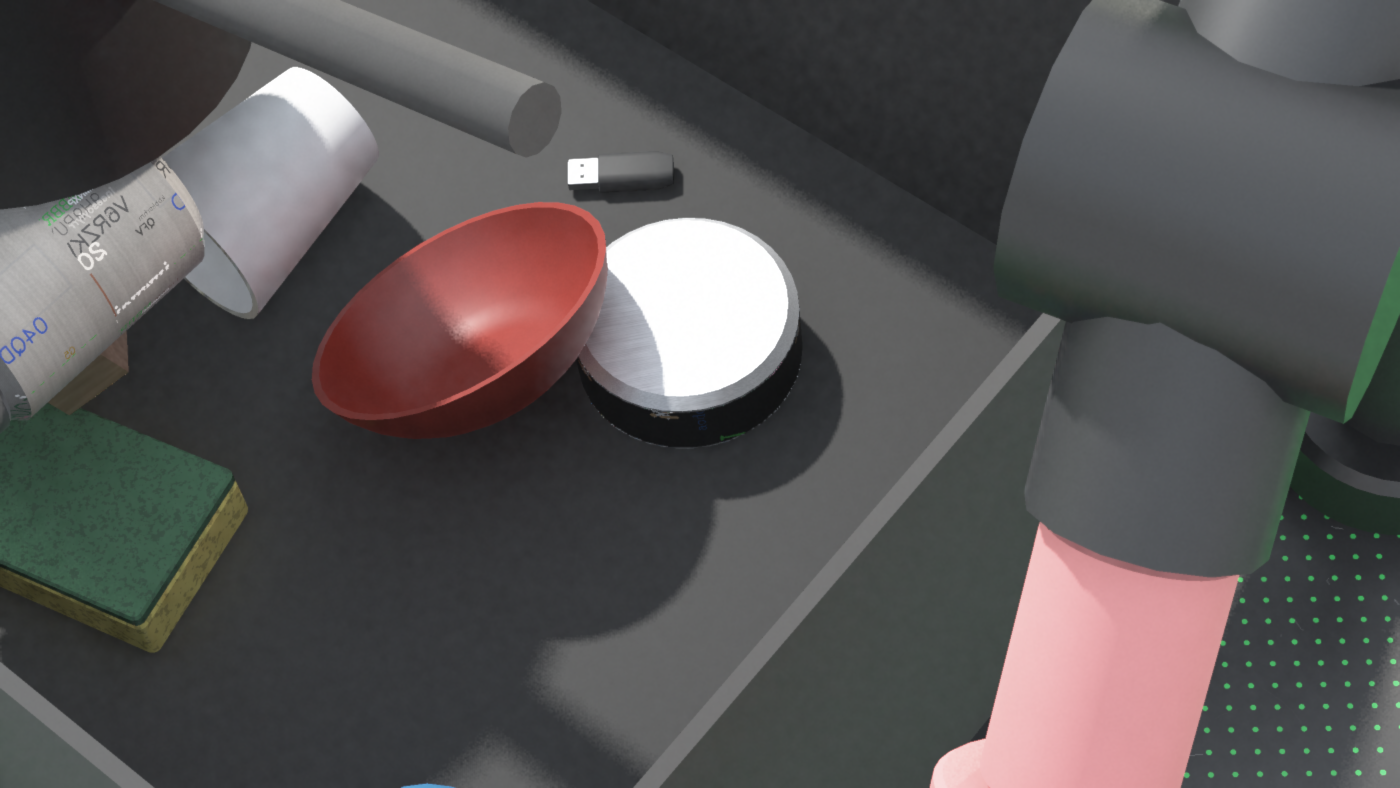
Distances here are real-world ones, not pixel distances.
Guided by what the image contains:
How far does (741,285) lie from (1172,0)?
0.212 meters

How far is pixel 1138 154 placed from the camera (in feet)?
1.617

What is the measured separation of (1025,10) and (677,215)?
0.647 ft

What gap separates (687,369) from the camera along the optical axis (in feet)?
3.113

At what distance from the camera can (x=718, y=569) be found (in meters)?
0.945

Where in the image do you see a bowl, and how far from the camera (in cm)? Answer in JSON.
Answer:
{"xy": [467, 324], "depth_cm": 99.1}

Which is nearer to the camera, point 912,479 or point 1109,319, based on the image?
point 1109,319

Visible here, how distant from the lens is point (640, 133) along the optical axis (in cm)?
105.0

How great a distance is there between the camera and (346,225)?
1037 millimetres

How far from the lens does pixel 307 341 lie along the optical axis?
3.314 feet

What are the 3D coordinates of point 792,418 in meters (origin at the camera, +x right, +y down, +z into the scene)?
(0.034, 0.009, 0.975)

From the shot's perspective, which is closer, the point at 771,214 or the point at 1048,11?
the point at 1048,11

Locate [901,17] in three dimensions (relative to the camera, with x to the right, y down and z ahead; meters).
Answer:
(0.072, -0.134, 0.936)

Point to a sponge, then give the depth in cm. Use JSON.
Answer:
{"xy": [110, 522], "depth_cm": 94.1}

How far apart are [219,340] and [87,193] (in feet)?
0.460

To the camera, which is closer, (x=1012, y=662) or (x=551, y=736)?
(x=1012, y=662)

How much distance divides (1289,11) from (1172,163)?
0.037 metres

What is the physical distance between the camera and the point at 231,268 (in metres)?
1.025

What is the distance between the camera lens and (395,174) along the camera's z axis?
104.9cm
